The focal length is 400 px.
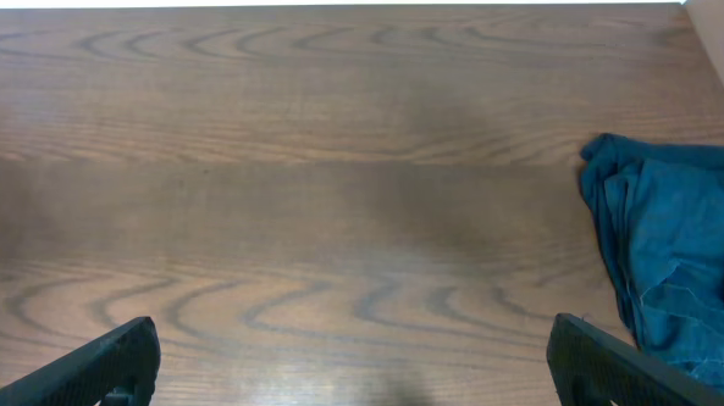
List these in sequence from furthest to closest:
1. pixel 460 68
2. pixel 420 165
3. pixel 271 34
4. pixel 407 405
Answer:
pixel 271 34 > pixel 460 68 > pixel 420 165 > pixel 407 405

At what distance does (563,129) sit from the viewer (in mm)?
603

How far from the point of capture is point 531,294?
0.49 metres

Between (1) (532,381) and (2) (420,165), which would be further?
(2) (420,165)

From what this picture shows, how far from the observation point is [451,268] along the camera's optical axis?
51.0 centimetres

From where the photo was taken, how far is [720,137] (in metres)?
0.59

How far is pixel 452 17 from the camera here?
717 millimetres

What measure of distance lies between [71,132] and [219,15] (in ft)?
1.08

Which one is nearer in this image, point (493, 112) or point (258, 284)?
point (258, 284)

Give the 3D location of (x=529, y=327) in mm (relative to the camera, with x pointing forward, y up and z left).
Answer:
(476, -149, -199)

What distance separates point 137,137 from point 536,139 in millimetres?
613

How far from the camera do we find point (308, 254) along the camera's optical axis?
0.52 meters

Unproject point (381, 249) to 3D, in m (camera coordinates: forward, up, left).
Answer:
(0.523, -0.061, -0.025)

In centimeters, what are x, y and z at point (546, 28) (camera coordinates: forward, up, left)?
(70.1, 30.7, -32.4)

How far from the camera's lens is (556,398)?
44.2 cm

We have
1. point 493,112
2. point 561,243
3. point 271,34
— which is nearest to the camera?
point 561,243

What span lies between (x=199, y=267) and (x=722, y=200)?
0.61 metres

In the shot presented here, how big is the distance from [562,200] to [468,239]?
14.7 centimetres

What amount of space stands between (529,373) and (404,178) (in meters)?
0.29

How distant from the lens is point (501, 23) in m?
0.71

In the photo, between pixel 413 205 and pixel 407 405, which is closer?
pixel 407 405

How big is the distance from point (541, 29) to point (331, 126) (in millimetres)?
418

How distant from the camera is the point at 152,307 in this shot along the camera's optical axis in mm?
490
